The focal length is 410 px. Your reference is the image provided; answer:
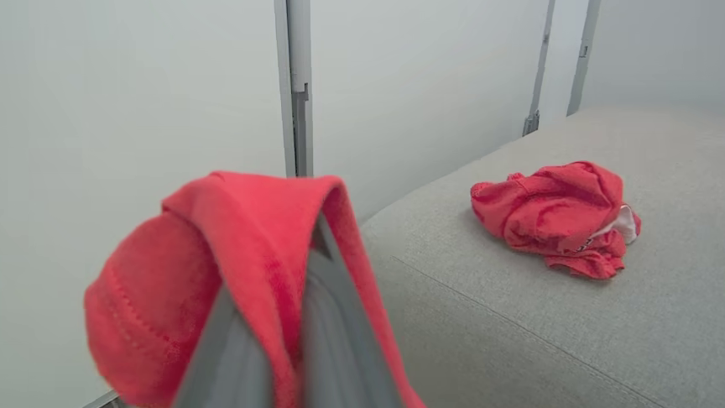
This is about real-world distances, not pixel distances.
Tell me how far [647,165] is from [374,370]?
845 millimetres

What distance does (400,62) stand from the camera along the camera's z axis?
3.120ft

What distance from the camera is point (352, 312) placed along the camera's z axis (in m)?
0.070

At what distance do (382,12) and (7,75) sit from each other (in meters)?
0.681

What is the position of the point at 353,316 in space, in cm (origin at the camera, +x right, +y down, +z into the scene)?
(-0.2, 1.8, 6.9)

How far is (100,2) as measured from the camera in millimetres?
457

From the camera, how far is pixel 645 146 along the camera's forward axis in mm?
839

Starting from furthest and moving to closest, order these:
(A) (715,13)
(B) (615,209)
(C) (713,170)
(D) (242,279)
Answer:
(A) (715,13) → (C) (713,170) → (B) (615,209) → (D) (242,279)

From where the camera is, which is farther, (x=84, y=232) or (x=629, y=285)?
(x=84, y=232)

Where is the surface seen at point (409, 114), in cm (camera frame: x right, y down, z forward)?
(11.6, -22.6, 104.9)

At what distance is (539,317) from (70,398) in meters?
0.681

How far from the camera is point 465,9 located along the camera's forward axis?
1.066 m

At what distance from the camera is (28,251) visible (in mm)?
489

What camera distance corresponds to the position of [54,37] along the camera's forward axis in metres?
0.432

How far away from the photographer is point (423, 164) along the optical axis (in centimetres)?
117.9

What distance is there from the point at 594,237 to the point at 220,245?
0.500m

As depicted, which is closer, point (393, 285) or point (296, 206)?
point (296, 206)

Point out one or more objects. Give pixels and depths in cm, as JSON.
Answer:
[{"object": "seat", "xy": [640, 333], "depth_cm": 43.6}, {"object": "red garment", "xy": [553, 215], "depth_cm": 49.4}]
